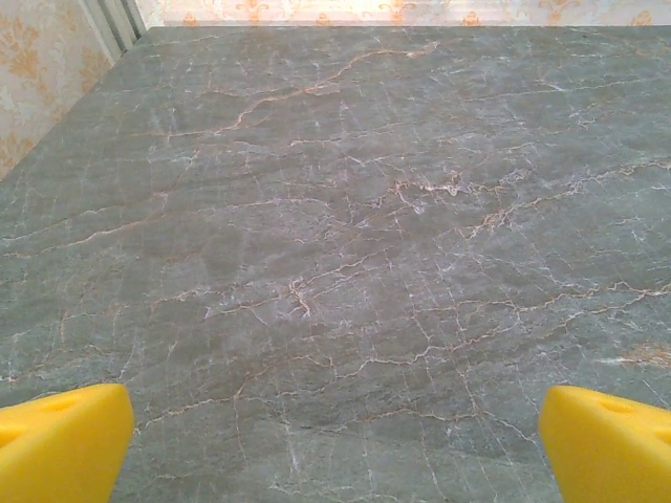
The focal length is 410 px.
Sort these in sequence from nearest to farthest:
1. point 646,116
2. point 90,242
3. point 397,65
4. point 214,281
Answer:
point 214,281 → point 90,242 → point 646,116 → point 397,65

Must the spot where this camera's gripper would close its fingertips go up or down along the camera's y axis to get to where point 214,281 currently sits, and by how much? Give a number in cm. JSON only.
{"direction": "up", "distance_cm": 2.0}

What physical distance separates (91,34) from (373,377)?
44.3 cm

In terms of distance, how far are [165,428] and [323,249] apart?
10.9cm

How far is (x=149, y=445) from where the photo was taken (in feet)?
0.532

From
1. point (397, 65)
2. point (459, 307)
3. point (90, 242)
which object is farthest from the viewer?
point (397, 65)

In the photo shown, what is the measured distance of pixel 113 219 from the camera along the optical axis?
0.245 m

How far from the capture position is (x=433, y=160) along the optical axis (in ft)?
0.837

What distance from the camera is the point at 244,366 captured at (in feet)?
0.592

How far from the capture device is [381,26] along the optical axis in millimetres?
379

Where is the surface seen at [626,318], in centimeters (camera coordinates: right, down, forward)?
(13.1, 2.9, 18.0)

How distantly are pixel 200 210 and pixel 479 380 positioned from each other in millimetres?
175

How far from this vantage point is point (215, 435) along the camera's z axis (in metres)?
0.163

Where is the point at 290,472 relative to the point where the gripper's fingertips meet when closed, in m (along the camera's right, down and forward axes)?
(-0.016, 0.047, 0.059)

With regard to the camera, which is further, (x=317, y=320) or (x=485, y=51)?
(x=485, y=51)

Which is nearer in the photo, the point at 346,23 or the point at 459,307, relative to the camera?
the point at 459,307

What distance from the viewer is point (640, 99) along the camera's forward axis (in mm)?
280

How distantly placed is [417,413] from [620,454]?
3.84 inches

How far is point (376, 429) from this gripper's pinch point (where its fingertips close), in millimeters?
76

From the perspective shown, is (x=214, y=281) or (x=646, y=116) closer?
(x=214, y=281)

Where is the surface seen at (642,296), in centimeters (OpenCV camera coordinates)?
(14.3, 2.0, 18.7)

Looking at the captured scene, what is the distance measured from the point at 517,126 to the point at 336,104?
0.415ft

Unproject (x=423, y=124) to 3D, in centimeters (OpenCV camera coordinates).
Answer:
(6.3, -8.7, 27.9)

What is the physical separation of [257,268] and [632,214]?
0.200 metres

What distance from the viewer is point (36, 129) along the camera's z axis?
357mm

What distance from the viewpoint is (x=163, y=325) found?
196 mm

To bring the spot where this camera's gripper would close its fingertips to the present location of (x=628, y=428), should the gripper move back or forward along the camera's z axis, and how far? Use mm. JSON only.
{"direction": "back", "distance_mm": 23}
